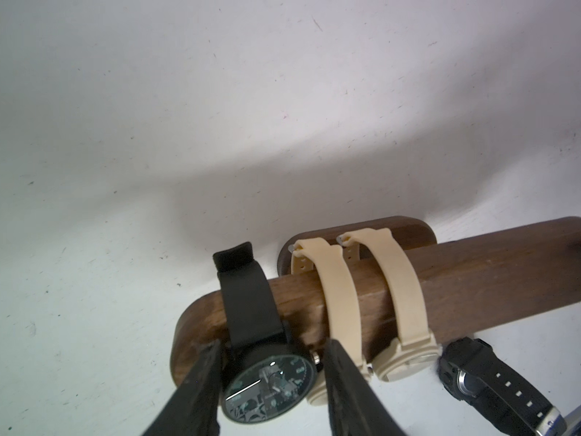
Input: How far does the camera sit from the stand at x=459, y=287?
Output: Around 12.5 centimeters
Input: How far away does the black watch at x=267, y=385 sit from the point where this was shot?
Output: Around 9.5 centimeters
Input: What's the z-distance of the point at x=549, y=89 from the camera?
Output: Around 23.1 centimeters
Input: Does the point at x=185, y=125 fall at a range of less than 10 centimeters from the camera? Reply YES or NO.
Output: NO
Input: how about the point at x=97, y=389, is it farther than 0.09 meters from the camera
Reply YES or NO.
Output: YES
